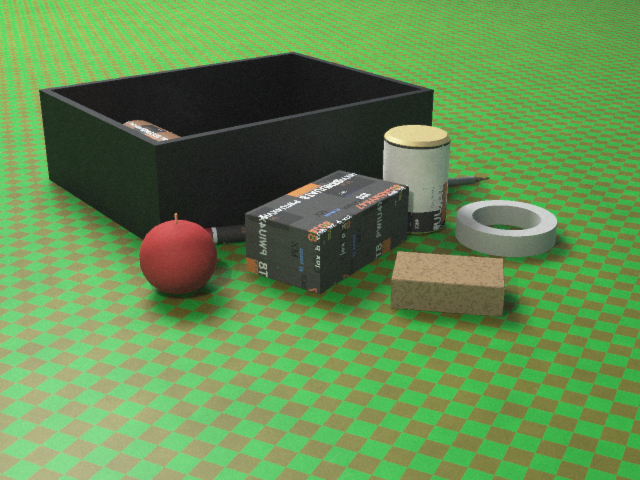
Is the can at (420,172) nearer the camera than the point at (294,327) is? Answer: no
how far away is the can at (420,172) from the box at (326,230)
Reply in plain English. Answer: The actual distance between the box at (326,230) and the can at (420,172) is close to 174 mm.
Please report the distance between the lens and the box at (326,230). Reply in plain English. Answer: Along the camera's viewing axis, the box at (326,230) is 890 mm out.
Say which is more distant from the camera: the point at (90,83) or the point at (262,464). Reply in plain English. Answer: In terms of distance to the camera, between the point at (90,83) and the point at (262,464) the larger belongs to the point at (90,83).
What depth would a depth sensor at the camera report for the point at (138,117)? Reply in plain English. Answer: The depth at the point at (138,117) is 1257 mm.
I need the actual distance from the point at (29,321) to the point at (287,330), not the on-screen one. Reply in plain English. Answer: The real-world distance between the point at (29,321) and the point at (287,330) is approximately 238 mm.
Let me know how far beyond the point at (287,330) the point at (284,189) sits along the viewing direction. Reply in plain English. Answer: The additional distance from the camera to the point at (284,189), beyond the point at (287,330), is 239 mm.
